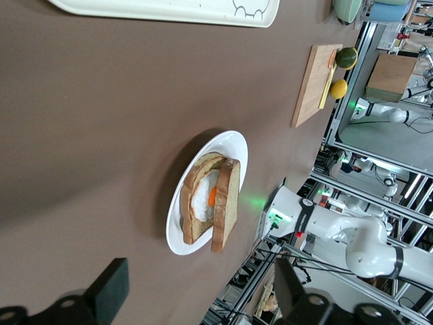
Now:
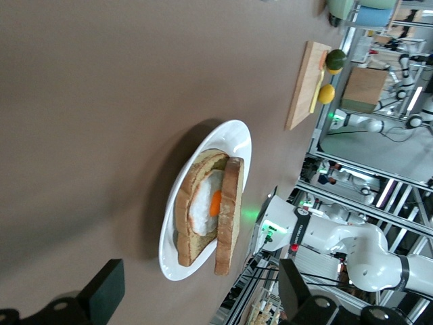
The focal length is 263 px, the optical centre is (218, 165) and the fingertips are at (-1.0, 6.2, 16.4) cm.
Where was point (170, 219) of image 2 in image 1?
[176, 207]
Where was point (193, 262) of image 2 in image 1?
[195, 241]
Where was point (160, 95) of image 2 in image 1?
[167, 117]
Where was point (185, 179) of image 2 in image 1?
[188, 178]
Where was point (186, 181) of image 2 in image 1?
[188, 179]
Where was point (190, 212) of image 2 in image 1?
[192, 203]
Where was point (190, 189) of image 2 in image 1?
[192, 186]
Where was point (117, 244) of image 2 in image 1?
[136, 224]
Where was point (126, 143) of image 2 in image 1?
[142, 154]
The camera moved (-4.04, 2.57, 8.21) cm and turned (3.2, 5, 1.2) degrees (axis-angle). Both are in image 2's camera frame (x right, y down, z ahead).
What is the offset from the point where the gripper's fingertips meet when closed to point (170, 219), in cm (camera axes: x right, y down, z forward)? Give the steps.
Match in image 1: (176, 207)
Lens distortion: small
Corrected for the turn = (176, 207) rotated by (-3.2, -5, -1.2) degrees = (153, 224)
Shift in x = 153 - 170 = -17 px
Pixels from centre = 153 - 218 = -65 px
Depth = (focal length · move right - pixels from centre · move ahead) / shift = (263 · (-4.04) - (-65) · 8.21) / (-17) = (-1062.52 - (-533.65)) / (-17) = -528.87 / (-17) = 31.1 cm
Right of the camera = (x - centre x) · depth / focal length = (170 - 218) · 31.1 / 263 = -5.7 cm
Down from the camera = (y - centre y) · depth / focal length = (219 - 165) · 31.1 / 263 = 6.4 cm
From the fingertips = (right, down, depth) - fingertips = (-5.7, 6.4, 31.1) - (-1.0, 6.2, 16.4) = (-4.7, 0.2, 14.7) cm
Between the fingers? no
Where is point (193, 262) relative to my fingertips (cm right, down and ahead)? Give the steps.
Match in image 1: (195, 241)
Lens distortion: small
Corrected for the turn = (195, 241) rotated by (-3.2, -5, -1.2) degrees = (173, 259)
Shift in x = 173 - 193 = -20 px
Pixels from centre = 173 - 218 = -45 px
Depth = (focal length · move right - pixels from centre · move ahead) / shift = (263 · (-4.04) - (-45) · 8.21) / (-20) = (-1062.52 - (-369.45)) / (-20) = -693.07 / (-20) = 34.7 cm
Right of the camera = (x - centre x) · depth / focal length = (193 - 218) · 34.7 / 263 = -3.3 cm
Down from the camera = (y - centre y) · depth / focal length = (262 - 165) · 34.7 / 263 = 12.8 cm
From the fingertips = (right, down, depth) - fingertips = (-3.3, 12.8, 34.7) - (-1.0, 6.2, 16.4) = (-2.3, 6.6, 18.3) cm
Between the fingers? no
